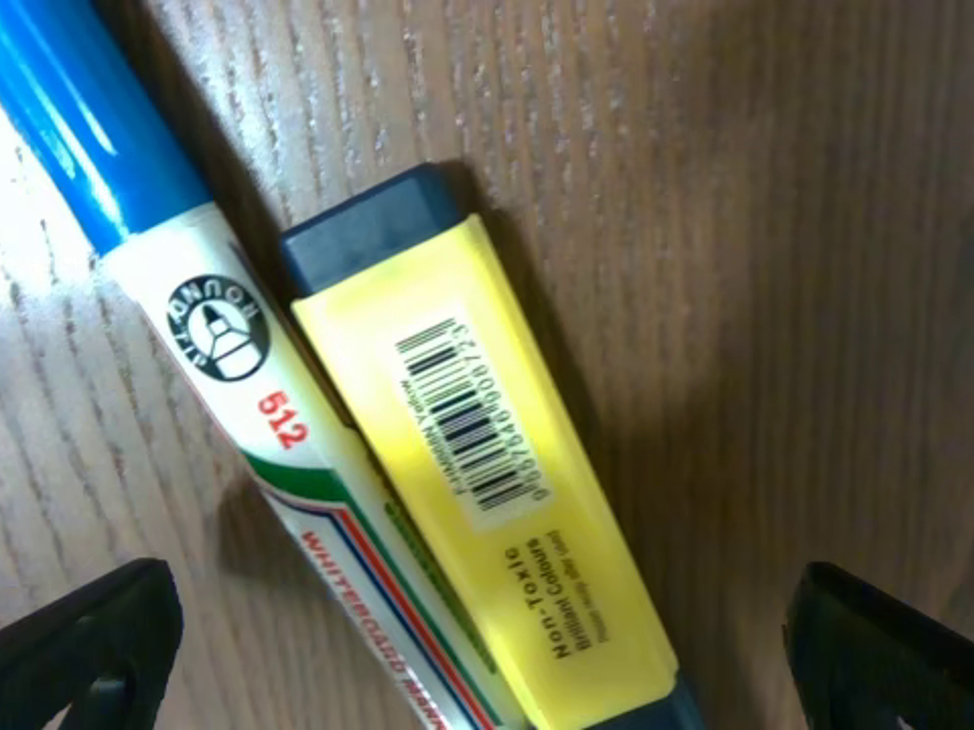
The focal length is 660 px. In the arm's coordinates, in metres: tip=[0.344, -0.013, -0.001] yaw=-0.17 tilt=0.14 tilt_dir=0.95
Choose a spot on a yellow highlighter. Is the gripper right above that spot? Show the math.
Yellow highlighter: at (475, 447)
Going straight down, the gripper lands at: (471, 599)
Offset right in the image ≈ 0.001 m
Offset up in the image ≈ 0.025 m
Image right, in the arm's axes = (cos(yaw), sin(yaw)) = (cos(-0.17), sin(-0.17)) = (0.986, -0.169)
Image up, in the arm's axes = (-sin(yaw), cos(yaw)) = (0.169, 0.986)
Move = offset right * image right + offset up * image up = 0.001 * (0.986, -0.169) + 0.025 * (0.169, 0.986) = (0.005, 0.024) m
Goal = tip + move = (0.344, -0.013) + (0.005, 0.024) = (0.349, 0.011) m
Length of the move = sqrt(0.005^2 + 0.024^2) = 0.025 m
Lined up (within 0.02 m)? 0.025 >= 0.02, so no
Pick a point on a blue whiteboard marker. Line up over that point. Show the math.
Blue whiteboard marker: at (212, 347)
Going straight down, the gripper lands at: (471, 599)
Offset right in the image ≈ -0.032 m
Offset up in the image ≈ 0.038 m
Image right, in the arm's axes = (cos(yaw), sin(yaw)) = (cos(-0.17), sin(-0.17)) = (0.986, -0.169)
Image up, in the arm's axes = (-sin(yaw), cos(yaw)) = (0.169, 0.986)
Move = offset right * image right + offset up * image up = -0.032 * (0.986, -0.169) + 0.038 * (0.169, 0.986) = (-0.025, 0.043) m
Goal = tip + move = (0.344, -0.013) + (-0.025, 0.043) = (0.319, 0.030) m
Length of the move = sqrt((-0.025)^2 + 0.043^2) = 0.050 m
Lined up already (within 0.02 m)? 0.050 >= 0.02, so no
